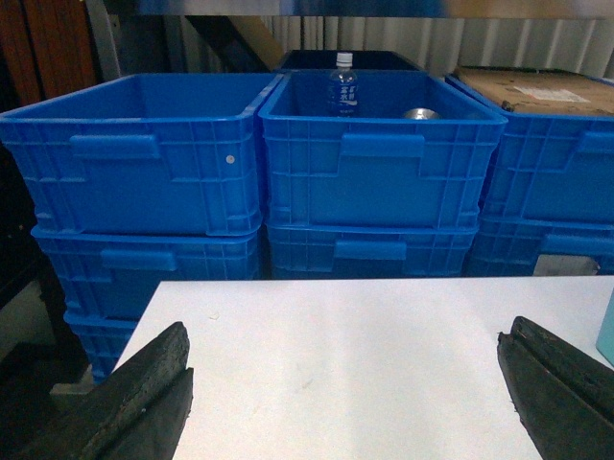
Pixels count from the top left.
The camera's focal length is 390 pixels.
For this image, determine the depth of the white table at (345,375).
401 mm
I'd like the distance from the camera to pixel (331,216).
558 mm
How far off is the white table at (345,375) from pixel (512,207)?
372 mm
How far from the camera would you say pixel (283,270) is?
610 mm
